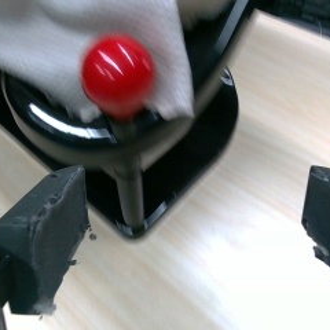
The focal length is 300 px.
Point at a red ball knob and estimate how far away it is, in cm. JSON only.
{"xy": [118, 66], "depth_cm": 11.0}
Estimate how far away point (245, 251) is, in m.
0.224
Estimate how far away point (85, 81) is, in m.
0.113
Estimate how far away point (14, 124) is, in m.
0.290
